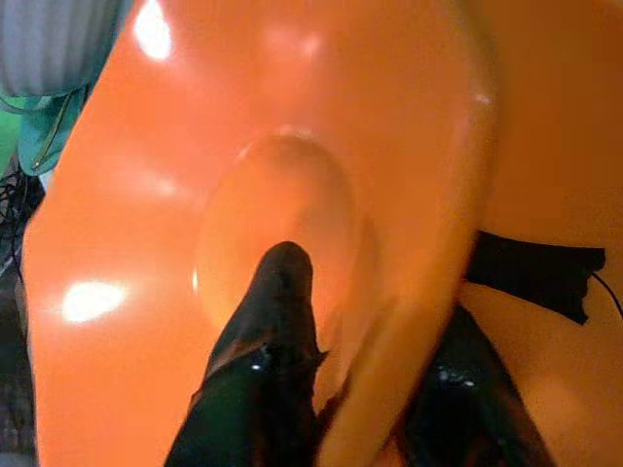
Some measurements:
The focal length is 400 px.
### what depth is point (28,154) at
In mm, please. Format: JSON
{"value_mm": 360}

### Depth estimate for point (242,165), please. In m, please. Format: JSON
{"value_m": 0.157}

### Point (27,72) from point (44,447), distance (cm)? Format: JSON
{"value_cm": 19.3}

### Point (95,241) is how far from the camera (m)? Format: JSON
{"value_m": 0.171}

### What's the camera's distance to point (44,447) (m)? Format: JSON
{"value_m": 0.153}

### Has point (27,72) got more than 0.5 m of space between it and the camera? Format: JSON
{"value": false}

